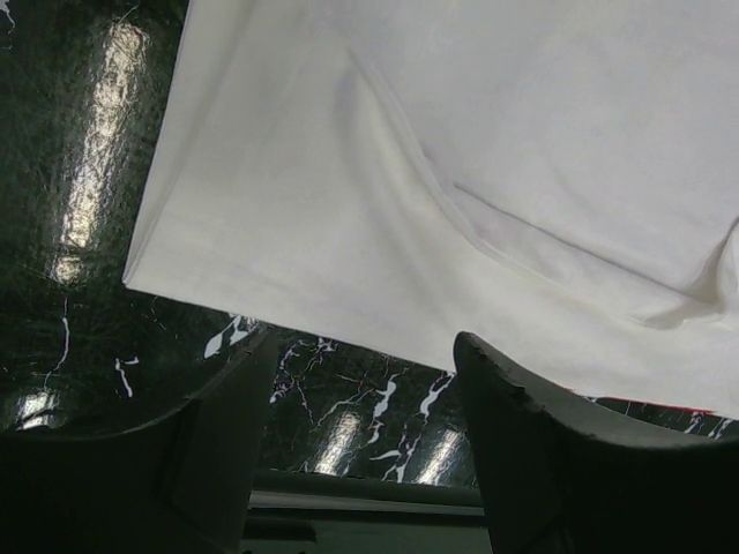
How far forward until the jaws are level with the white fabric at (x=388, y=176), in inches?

3.8

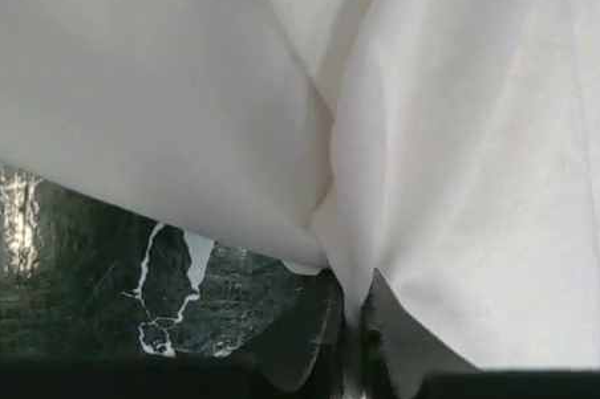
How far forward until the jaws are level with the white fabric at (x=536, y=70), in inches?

2.0

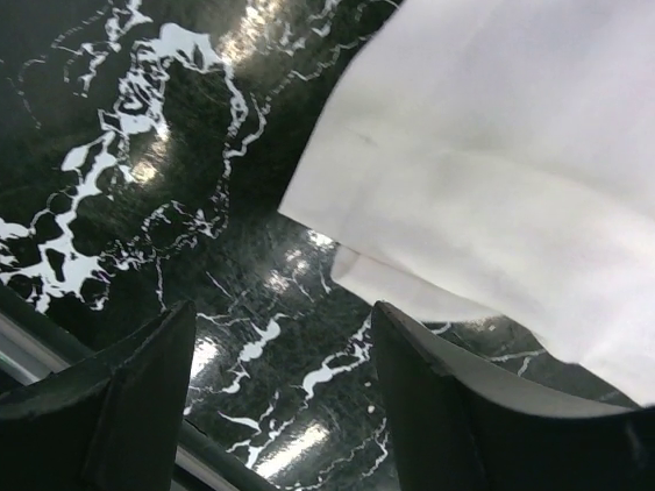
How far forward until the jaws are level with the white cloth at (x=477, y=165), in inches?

2.0

